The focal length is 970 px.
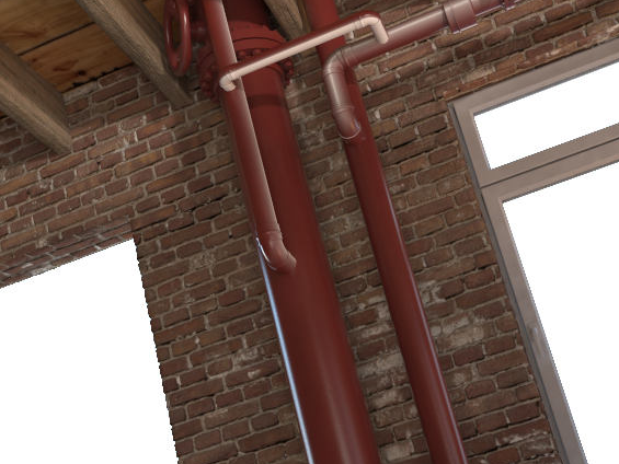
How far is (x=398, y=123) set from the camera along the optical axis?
3909mm

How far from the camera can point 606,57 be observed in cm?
379

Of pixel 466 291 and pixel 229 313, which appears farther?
pixel 229 313

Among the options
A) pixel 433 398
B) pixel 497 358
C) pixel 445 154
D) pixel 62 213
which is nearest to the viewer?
pixel 433 398

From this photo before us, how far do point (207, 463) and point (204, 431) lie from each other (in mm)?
128

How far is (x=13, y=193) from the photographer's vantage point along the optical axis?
14.5 ft

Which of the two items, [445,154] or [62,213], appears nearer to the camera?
[445,154]

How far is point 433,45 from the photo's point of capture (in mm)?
3974

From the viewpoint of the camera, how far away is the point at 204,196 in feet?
13.4

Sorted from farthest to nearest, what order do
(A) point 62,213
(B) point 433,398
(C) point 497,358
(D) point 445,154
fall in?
1. (A) point 62,213
2. (D) point 445,154
3. (C) point 497,358
4. (B) point 433,398

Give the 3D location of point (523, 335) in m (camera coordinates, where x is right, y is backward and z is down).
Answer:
(0.80, -3.56, 0.39)

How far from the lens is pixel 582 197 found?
366 cm

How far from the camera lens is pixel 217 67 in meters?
3.71

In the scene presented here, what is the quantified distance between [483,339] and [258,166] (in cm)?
104

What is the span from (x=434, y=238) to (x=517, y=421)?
30.6 inches

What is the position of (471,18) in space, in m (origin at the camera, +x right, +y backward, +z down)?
(0.58, -3.51, -0.76)

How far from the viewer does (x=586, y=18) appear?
3.79 metres

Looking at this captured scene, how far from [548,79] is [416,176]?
25.3 inches

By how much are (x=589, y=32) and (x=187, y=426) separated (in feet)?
7.15

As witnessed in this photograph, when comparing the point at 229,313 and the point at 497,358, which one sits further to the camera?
the point at 229,313

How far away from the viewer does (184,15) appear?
12.6ft

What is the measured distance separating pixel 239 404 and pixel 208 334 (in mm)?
323

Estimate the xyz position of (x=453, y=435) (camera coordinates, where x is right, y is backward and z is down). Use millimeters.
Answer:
(488, -3200, 685)
